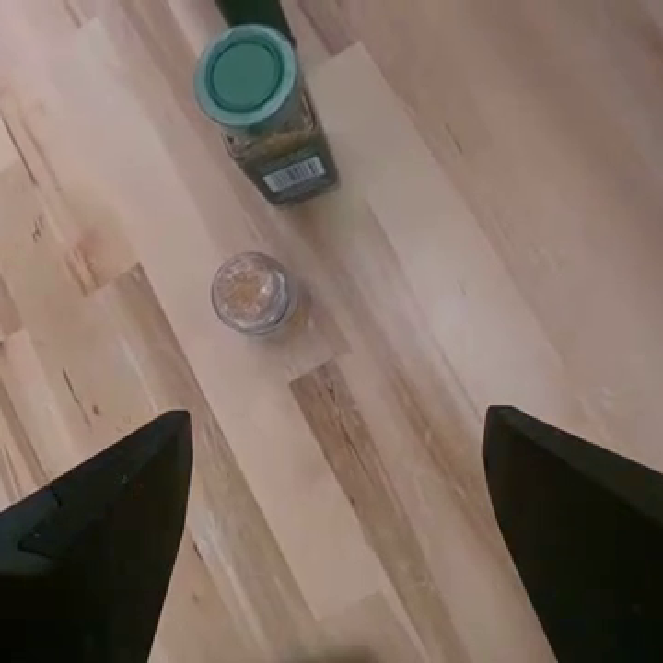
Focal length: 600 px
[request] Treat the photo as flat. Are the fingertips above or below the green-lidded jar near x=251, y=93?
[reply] below
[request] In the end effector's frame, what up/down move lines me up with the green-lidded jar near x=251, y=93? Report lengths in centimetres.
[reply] up 6.1
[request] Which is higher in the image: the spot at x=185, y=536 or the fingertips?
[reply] the fingertips
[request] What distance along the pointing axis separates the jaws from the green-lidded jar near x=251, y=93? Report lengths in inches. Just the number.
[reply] 6.6
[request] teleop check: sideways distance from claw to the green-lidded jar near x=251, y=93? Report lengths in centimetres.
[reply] left 2.5
